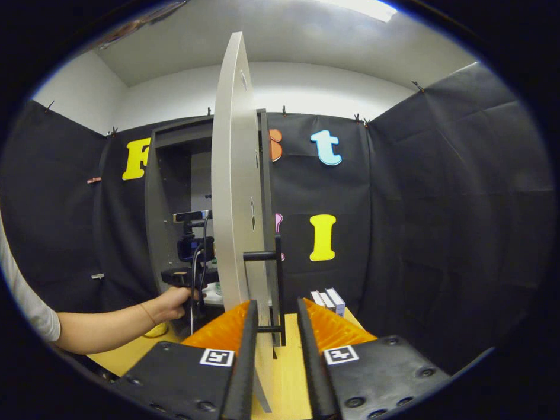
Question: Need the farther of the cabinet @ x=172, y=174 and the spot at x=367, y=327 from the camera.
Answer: spot at x=367, y=327

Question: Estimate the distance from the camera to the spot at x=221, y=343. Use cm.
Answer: 7.6

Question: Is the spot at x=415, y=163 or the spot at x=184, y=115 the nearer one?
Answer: spot at x=415, y=163

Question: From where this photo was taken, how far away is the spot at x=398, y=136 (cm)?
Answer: 86.4

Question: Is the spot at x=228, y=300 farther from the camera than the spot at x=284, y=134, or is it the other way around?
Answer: spot at x=284, y=134

